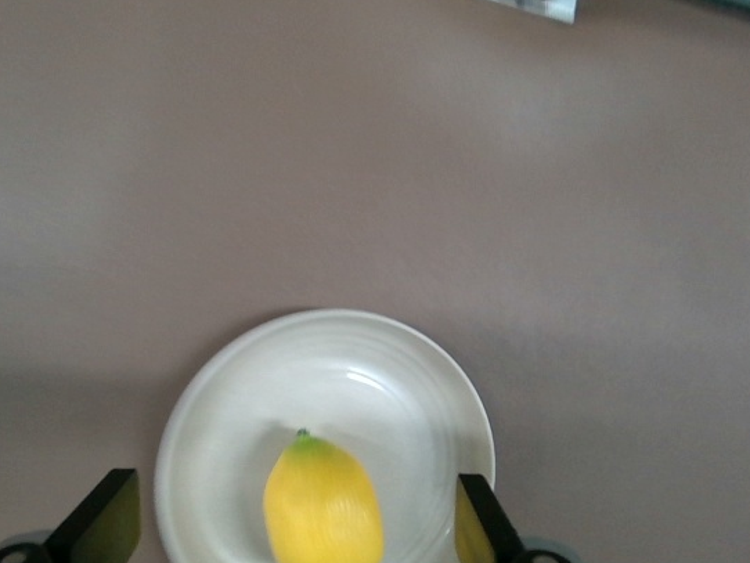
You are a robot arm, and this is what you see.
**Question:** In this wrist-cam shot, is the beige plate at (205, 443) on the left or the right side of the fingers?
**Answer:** left

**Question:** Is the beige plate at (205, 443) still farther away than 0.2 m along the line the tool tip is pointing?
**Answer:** No.

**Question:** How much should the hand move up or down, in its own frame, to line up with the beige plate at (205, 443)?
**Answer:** Down 0.034 m.

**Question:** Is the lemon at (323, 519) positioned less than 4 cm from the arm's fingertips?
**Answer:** No.

